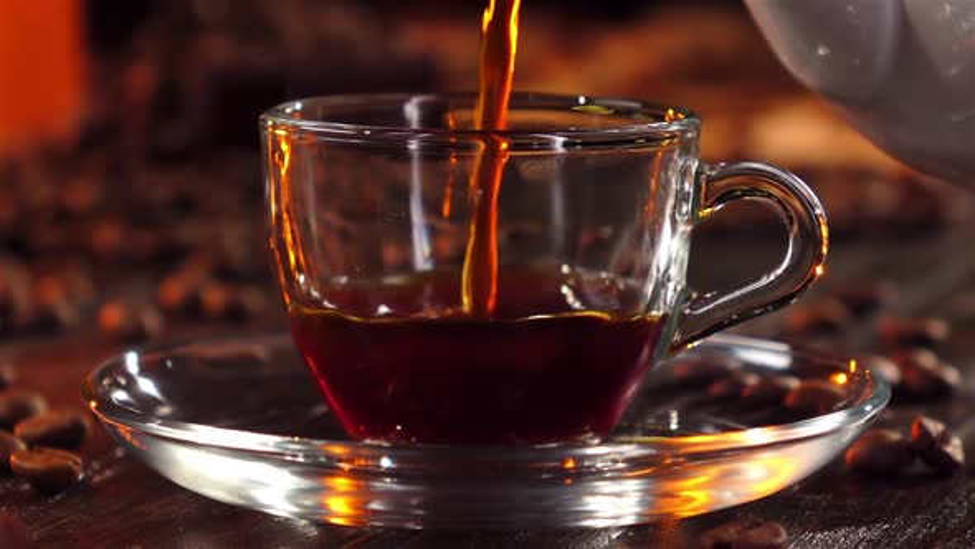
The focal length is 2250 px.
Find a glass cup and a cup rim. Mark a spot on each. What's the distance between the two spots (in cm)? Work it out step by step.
Glass cup: pixel (504, 258), depth ~ 37.9 cm
Cup rim: pixel (597, 106), depth ~ 38.7 cm
Gap across the image ~ 3.1 cm
Depth gap = 38.7 - 37.9 = 0.8 cm
Distance = sqrt(gap across the image**2 + depth gap**2) = sqrt(3.1**2 + 0.8**2) = 3.2 cm
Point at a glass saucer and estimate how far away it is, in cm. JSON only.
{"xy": [347, 482], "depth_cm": 33.0}
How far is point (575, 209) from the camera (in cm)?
38.1
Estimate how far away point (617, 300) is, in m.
0.37
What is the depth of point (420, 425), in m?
0.36
